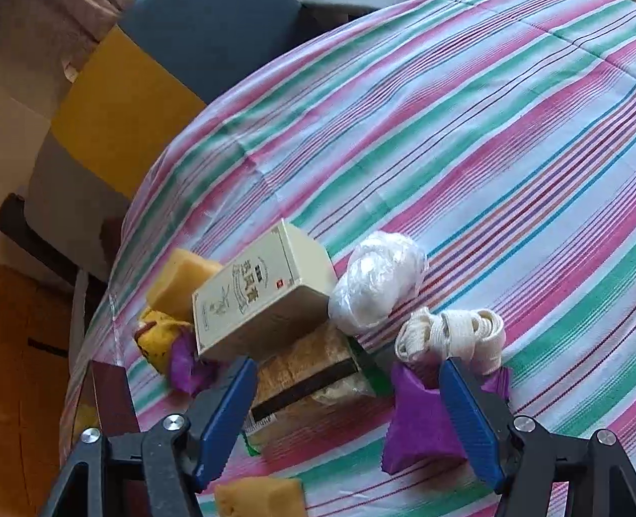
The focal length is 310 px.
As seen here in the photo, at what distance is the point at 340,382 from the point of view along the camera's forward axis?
6.33 inches

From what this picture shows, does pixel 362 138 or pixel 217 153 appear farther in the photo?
pixel 217 153

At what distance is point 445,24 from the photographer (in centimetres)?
25.6

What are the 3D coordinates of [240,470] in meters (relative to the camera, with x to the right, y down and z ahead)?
(-0.064, 0.161, 0.193)

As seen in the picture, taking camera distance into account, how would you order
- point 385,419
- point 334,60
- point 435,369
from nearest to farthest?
1. point 435,369
2. point 385,419
3. point 334,60

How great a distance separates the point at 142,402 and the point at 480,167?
41.4 centimetres

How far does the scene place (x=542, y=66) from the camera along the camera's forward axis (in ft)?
0.567

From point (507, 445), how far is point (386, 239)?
0.420ft

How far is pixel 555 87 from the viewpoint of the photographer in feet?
0.528

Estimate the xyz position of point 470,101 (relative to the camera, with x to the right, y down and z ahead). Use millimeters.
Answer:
(117, -128, 203)

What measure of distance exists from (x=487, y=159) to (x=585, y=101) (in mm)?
105

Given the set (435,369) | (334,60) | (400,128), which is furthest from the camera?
(334,60)

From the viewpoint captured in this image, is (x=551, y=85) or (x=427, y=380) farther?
(x=551, y=85)

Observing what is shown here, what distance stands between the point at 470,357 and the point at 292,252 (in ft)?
0.359

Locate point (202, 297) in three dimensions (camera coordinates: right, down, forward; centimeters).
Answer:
(-8.4, 2.7, 21.2)

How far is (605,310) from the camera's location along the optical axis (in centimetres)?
10.4

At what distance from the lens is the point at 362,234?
214mm

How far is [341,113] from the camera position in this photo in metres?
0.280

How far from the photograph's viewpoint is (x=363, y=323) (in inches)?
6.03

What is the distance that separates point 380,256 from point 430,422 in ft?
0.284

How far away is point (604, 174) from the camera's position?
12.4 centimetres

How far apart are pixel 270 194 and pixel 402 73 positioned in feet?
0.580

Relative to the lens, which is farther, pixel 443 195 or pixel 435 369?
pixel 443 195
